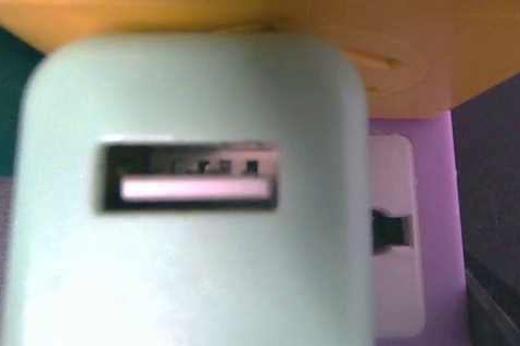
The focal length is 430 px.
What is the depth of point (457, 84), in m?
0.068
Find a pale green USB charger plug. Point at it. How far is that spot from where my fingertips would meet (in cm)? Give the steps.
Where the fingertips would meet: at (321, 270), depth: about 9.6 cm
Pale green USB charger plug: at (189, 220), depth: about 4.3 cm
Forward = object depth - fingertip depth = 4.3 - 9.6 = -5.3 cm
Right of the fingertips: about -1.5 cm
Down from the fingertips: about -2.3 cm
Straight-line distance = sqrt(forward^2 + right^2 + down^2) = sqrt((-5.3)^2 + (-1.5)^2 + (-2.3)^2) = 6.0 cm
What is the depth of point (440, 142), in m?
0.086
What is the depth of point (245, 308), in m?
0.041
